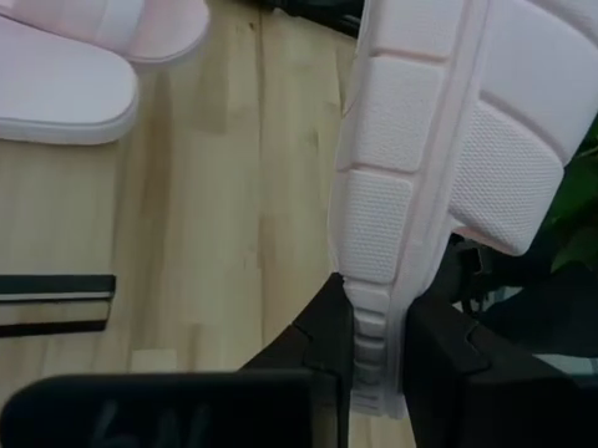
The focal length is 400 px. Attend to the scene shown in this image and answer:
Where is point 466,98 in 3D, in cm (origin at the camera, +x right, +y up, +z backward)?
(3.3, 2.5, -7.8)

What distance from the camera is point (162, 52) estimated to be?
13.57 inches

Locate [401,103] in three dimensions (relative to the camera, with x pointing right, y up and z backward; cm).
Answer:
(2.1, 2.5, -8.1)

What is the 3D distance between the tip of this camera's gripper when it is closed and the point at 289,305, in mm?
403

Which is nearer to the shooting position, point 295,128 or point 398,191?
point 398,191

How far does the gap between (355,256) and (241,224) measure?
43.2cm

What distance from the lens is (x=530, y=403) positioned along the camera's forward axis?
0.133ft

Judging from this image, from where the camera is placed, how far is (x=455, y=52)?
77 millimetres

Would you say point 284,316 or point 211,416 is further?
point 284,316

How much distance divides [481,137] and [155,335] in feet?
1.358

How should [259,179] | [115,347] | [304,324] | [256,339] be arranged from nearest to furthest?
1. [304,324]
2. [115,347]
3. [256,339]
4. [259,179]

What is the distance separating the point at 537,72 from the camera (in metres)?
0.077

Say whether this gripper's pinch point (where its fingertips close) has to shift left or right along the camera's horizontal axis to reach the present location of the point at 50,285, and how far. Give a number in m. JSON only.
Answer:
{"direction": "left", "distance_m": 0.168}

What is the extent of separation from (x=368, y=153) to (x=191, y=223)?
425 mm

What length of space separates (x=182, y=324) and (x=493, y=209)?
40.9cm

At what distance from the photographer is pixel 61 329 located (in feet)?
1.297

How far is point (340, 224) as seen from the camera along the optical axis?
0.296 ft

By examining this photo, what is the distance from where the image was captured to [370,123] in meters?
0.084

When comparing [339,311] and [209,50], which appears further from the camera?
[209,50]

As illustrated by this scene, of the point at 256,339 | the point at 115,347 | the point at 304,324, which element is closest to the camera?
the point at 304,324

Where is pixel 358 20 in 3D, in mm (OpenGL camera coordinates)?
(109, 373, -731)

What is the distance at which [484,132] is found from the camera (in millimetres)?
79

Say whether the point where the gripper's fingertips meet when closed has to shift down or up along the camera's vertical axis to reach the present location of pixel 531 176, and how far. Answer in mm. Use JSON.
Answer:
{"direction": "up", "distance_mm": 30}

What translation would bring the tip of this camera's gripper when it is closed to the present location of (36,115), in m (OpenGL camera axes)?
(-0.192, 0.092, -0.173)

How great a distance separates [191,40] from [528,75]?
0.341 m

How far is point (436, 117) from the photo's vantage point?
0.260ft

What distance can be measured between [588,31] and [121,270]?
0.441 m
